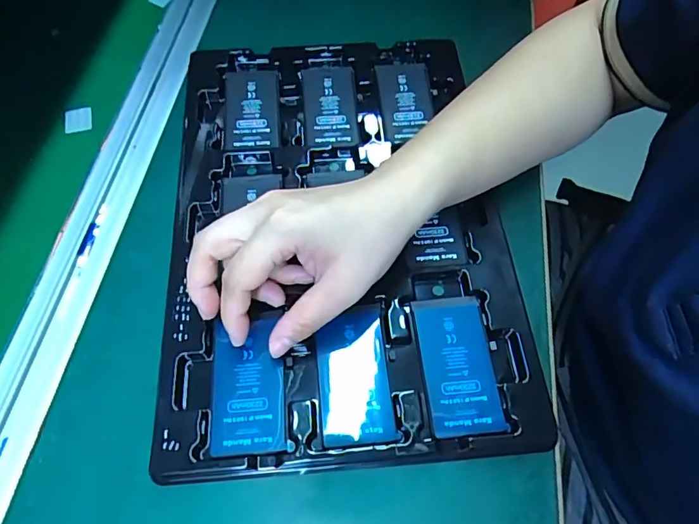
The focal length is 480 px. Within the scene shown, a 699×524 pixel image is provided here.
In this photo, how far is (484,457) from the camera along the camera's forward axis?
27.5 centimetres

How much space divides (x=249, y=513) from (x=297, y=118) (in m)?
0.280

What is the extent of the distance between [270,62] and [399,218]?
0.707 feet

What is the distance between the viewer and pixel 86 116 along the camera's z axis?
38.7 centimetres

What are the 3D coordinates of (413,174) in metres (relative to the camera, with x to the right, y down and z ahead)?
(0.038, -0.052, 0.282)

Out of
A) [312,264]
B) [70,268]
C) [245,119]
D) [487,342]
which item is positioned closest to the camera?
[312,264]

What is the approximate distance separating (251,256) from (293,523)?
5.77 inches

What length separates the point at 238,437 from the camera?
27.2 centimetres

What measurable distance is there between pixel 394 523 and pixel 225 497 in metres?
0.094

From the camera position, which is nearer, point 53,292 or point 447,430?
point 447,430

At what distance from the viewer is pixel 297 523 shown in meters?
0.259

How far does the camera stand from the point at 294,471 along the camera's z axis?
26.7 centimetres

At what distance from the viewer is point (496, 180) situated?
0.327m

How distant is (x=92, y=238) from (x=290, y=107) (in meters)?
0.180

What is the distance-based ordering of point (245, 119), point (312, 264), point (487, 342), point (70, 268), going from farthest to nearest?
point (245, 119) → point (70, 268) → point (487, 342) → point (312, 264)

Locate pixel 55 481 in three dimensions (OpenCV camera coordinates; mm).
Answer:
(-163, 122, 264)

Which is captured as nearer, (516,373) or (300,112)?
(516,373)

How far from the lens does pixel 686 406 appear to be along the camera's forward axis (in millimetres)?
224

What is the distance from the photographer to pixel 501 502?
0.881 feet

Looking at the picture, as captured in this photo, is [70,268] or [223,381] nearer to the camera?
[223,381]

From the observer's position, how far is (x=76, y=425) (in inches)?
10.97

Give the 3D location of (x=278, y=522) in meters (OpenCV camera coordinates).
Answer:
(-0.039, 0.142, 0.259)

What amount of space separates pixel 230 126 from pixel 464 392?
0.260 meters
